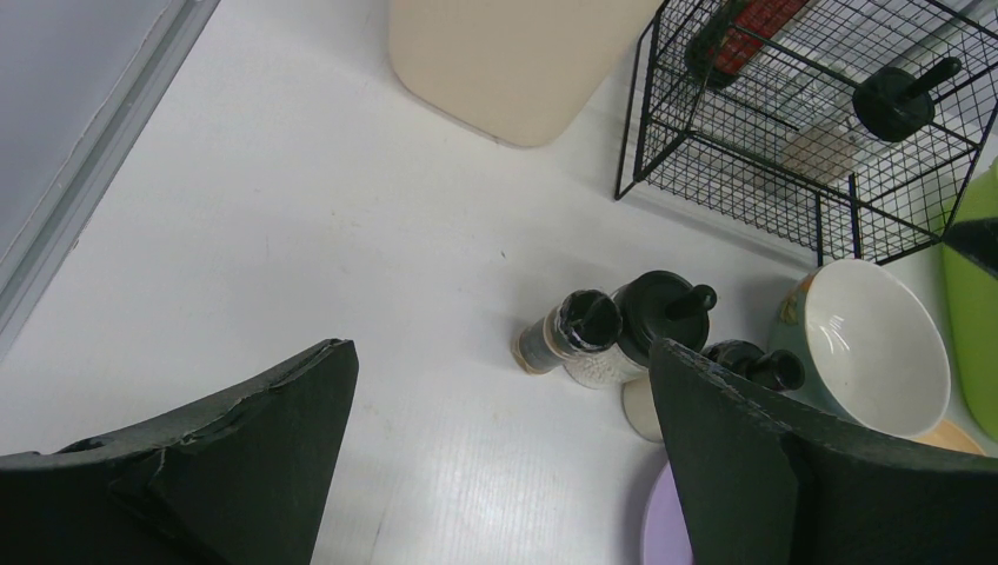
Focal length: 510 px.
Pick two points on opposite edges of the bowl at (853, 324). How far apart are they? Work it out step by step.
Real size ≈ 15.7 cm
Edge pixels: (779, 310), (950, 377)
Size in the image = sqrt((950 - 779)^2 + (377 - 310)^2) = 184 px
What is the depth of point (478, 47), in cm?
38.0
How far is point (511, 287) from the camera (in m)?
0.422
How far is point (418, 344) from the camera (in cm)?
38.4
